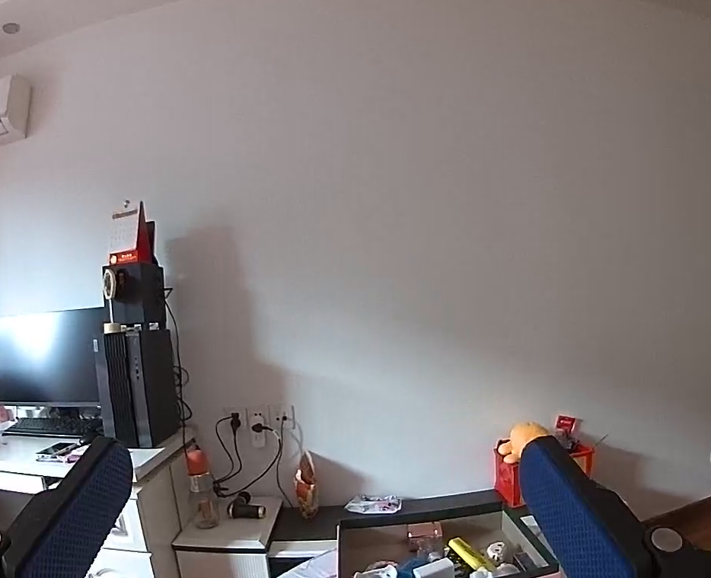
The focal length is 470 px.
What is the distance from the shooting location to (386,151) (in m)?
1.70

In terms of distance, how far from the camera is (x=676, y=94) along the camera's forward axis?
1.78 meters

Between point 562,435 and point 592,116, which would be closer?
point 562,435

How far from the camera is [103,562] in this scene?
102.5 centimetres

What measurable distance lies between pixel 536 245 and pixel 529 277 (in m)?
0.13

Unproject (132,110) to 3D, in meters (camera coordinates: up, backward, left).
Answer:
(0.756, -1.702, 0.919)

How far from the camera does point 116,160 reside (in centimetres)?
168.2

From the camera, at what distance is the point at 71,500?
0.08 metres

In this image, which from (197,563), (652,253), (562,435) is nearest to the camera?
(197,563)

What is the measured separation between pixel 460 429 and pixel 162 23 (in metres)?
2.11

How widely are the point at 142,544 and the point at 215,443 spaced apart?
0.56 metres

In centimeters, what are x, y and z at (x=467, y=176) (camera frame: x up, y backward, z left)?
(42.4, -170.4, -42.3)

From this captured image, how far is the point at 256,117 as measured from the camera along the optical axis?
170.5 centimetres

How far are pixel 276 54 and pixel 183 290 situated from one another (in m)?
1.02

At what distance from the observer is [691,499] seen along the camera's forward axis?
1605 millimetres

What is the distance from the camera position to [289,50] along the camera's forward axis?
1735mm

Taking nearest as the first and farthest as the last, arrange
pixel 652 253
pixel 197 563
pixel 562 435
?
pixel 197 563, pixel 562 435, pixel 652 253

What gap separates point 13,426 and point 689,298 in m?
2.85

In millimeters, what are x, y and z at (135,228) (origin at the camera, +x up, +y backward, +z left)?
(202, -1392, 706)

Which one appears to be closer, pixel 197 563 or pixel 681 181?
pixel 197 563

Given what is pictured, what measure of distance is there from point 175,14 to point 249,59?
474 millimetres

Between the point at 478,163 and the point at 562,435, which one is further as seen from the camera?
the point at 478,163

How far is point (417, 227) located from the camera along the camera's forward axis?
1.68 meters
